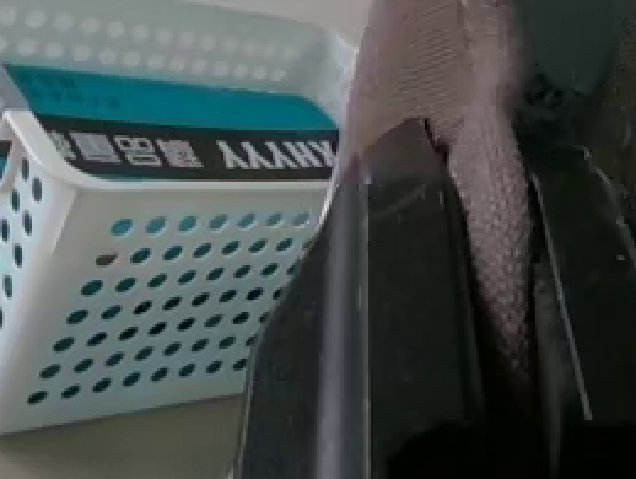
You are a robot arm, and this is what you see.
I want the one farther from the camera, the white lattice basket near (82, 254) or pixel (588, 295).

Between the white lattice basket near (82, 254) and pixel (588, 295), the object deeper in the scene is the white lattice basket near (82, 254).

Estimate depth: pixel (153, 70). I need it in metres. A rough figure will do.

The camera sees pixel (153, 70) at a depth of 0.49 metres.

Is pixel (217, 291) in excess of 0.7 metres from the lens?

no

